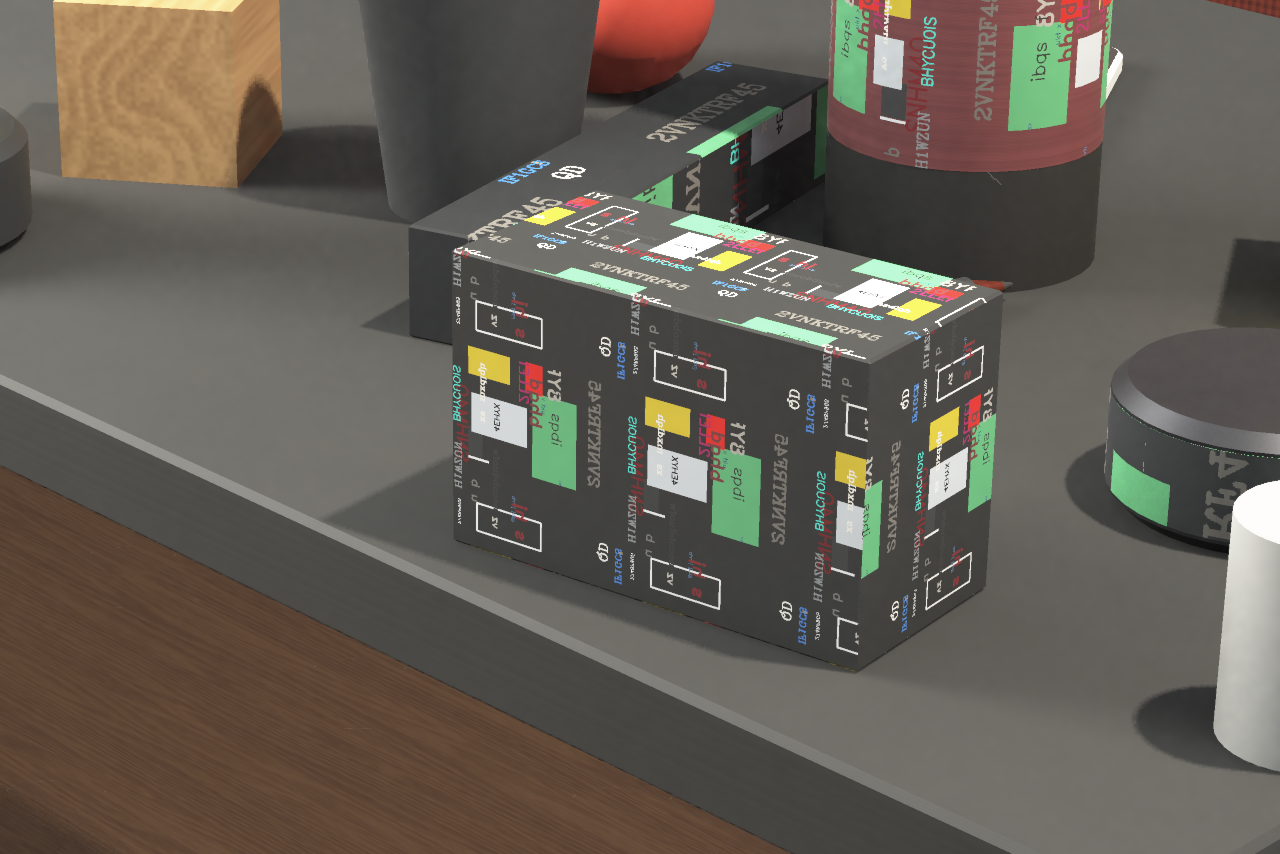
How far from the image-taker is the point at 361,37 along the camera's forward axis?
131.3 cm

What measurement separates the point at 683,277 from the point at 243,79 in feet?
1.145

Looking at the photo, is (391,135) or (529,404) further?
(391,135)

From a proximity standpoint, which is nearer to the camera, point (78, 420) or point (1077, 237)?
point (78, 420)

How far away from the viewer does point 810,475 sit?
80.3 centimetres

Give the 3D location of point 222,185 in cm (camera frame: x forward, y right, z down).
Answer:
(114.3, -14.1, -8.1)

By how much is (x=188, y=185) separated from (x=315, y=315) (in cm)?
13.3

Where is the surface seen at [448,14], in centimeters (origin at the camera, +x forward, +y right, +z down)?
(106.7, -6.0, -13.0)

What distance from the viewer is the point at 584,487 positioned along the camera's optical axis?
84.7 centimetres

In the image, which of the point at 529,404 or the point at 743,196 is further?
the point at 743,196

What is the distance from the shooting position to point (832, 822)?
2.548 feet

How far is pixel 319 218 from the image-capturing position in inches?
43.89

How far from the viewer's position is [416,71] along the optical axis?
3.549 feet

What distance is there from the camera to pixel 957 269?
1055mm

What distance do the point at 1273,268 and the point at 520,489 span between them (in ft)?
1.083

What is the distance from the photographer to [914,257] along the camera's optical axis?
41.62 inches

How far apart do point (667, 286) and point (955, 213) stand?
9.54 inches
